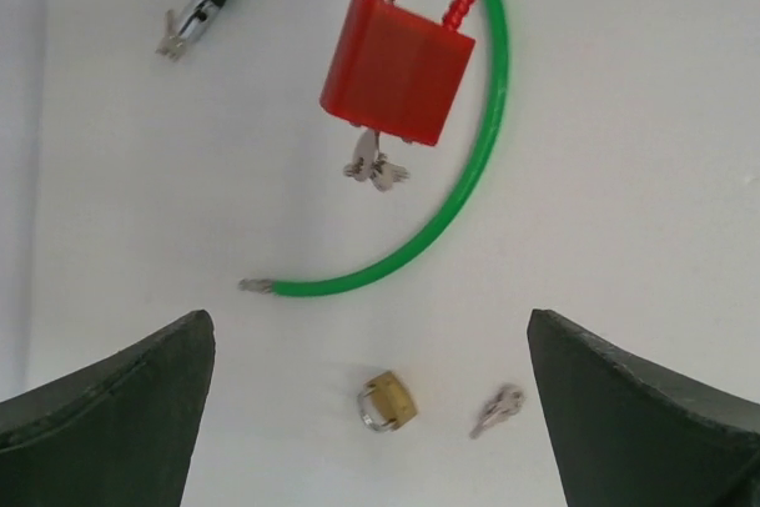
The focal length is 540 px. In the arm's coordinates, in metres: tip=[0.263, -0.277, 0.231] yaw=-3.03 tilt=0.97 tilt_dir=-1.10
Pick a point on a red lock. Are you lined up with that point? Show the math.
Red lock: pixel (402, 56)
Where the gripper would land if lowered vertically: (528, 286)
Offset right in the image ~ 0.014 m (as if seen from straight overhead; perspective puts the point's pixel left of the landing spot)
Offset up in the image ~ 0.069 m
Image right, in the arm's axes = (cos(yaw), sin(yaw)) = (cos(-3.03), sin(-3.03)) = (-0.994, -0.111)
Image up, in the arm's axes = (-sin(yaw), cos(yaw)) = (0.111, -0.994)
Move = offset right * image right + offset up * image up = 0.014 * (-0.994, -0.111) + 0.069 * (0.111, -0.994) = (-0.006, -0.070) m
Target = tip + move = (0.263, -0.277) + (-0.006, -0.070) = (0.257, -0.347) m
Distance to move = sqrt((-0.006)**2 + (-0.070)**2) = 0.070 m
Lined up (within 0.02 m)? 0.070 >= 0.02, so no
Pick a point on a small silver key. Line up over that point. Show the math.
Small silver key: pixel (504, 406)
Where the gripper would land if lowered vertically: (528, 286)
Offset right in the image ~ -0.016 m
Offset up in the image ~ -0.079 m
Image right, in the arm's axes = (cos(yaw), sin(yaw)) = (cos(-3.03), sin(-3.03)) = (-0.994, -0.111)
Image up, in the arm's axes = (-sin(yaw), cos(yaw)) = (0.111, -0.994)
Move = offset right * image right + offset up * image up = -0.016 * (-0.994, -0.111) + (-0.079) * (0.111, -0.994) = (0.007, 0.080) m
Target = tip + move = (0.263, -0.277) + (0.007, 0.080) = (0.270, -0.197) m
Distance to move = sqrt(0.007**2 + 0.080**2) = 0.080 m
Lined up to begin with (within 0.02 m)? 0.080 >= 0.02, so no
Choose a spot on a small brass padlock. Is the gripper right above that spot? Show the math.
Small brass padlock: pixel (383, 393)
Where the gripper would land if lowered vertically: (528, 286)
Offset right in the image ~ -0.093 m
Offset up in the image ~ -0.074 m
Image right, in the arm's axes = (cos(yaw), sin(yaw)) = (cos(-3.03), sin(-3.03)) = (-0.994, -0.111)
Image up, in the arm's axes = (-sin(yaw), cos(yaw)) = (0.111, -0.994)
Move = offset right * image right + offset up * image up = -0.093 * (-0.994, -0.111) + (-0.074) * (0.111, -0.994) = (0.084, 0.084) m
Target = tip + move = (0.263, -0.277) + (0.084, 0.084) = (0.347, -0.193) m
Distance to move = sqrt(0.084**2 + 0.084**2) = 0.119 m
Lined up (within 0.02 m)? 0.119 >= 0.02, so no
